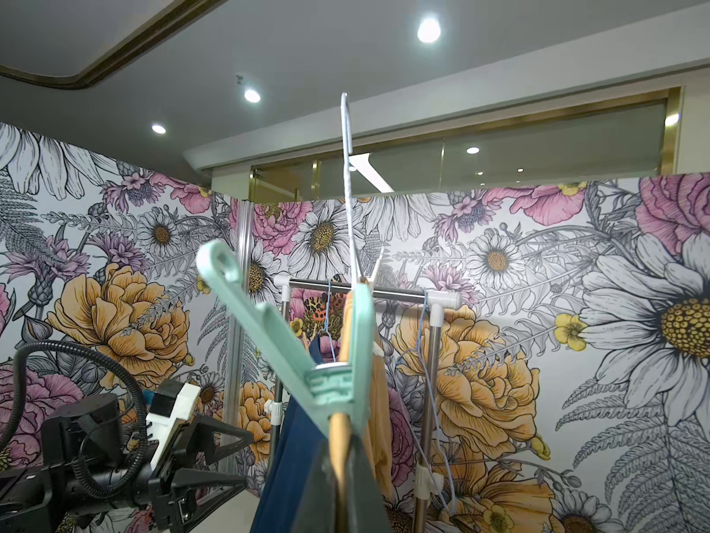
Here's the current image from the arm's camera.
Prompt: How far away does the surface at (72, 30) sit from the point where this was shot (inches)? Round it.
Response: 66

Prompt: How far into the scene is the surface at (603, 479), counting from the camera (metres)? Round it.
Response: 0.58

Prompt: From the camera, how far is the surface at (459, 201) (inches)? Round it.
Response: 29

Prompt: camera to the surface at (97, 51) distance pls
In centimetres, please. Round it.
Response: 182

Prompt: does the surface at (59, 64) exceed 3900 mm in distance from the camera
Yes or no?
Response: no

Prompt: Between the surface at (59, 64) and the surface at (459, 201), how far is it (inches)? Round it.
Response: 109

